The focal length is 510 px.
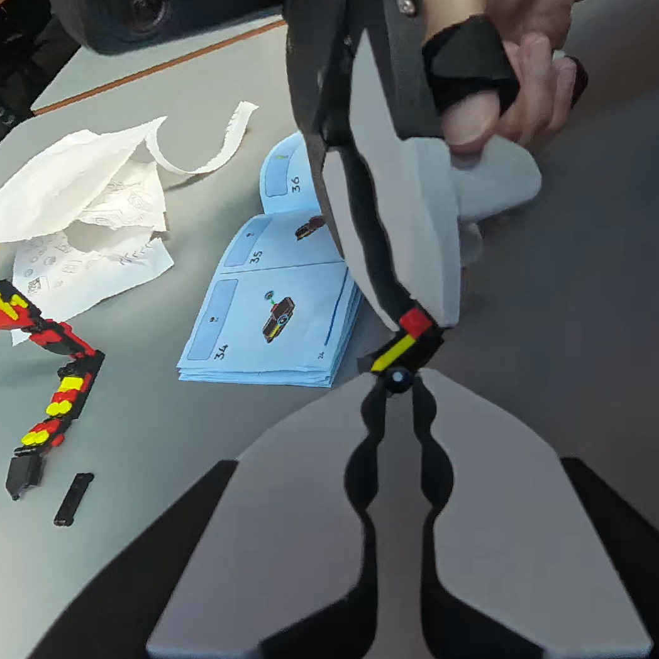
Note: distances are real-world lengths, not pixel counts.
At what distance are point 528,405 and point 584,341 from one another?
1.52 inches

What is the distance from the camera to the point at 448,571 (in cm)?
6.6

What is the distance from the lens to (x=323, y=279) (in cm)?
28.5

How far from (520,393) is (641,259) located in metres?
0.086

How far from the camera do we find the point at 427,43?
0.570ft

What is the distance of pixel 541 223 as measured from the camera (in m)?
0.260

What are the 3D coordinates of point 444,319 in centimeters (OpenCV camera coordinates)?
(3.8, -0.2, 16.2)

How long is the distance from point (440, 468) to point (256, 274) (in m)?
0.237

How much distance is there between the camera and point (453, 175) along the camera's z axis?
172 millimetres

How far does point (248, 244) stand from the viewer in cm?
33.7

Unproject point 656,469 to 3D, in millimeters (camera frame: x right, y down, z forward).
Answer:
(116, 49, 158)

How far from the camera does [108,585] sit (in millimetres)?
71

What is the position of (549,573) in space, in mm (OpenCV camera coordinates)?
(32, 35, 64)

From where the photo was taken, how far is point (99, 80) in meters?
0.756

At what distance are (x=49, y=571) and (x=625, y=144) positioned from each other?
1.206 ft

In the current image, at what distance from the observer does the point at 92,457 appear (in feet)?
0.969
